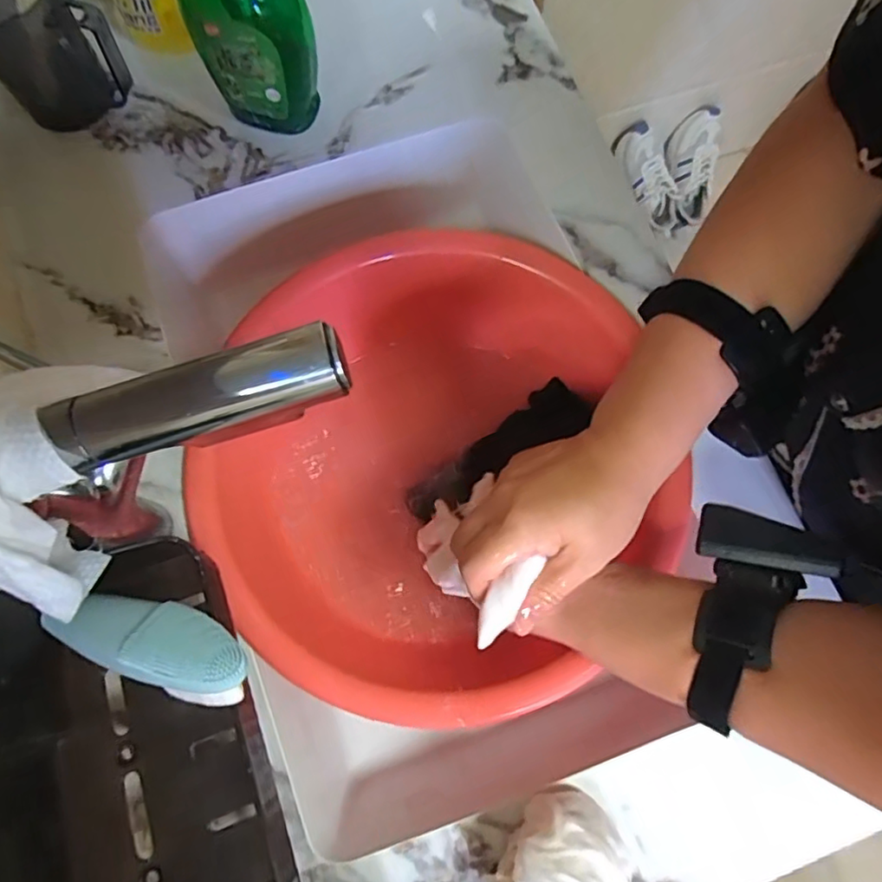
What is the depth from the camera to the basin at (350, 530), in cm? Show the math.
Opposite edges: (407, 231), (407, 727)
Physical size across the view ≈ 41.0 cm
Size in pixels = 727 − 231 = 496 px
Focal length ≈ 590 px
Depth = focal length × physical size / size in pixels = 590 × 41.0 / 496 = 48.8 cm
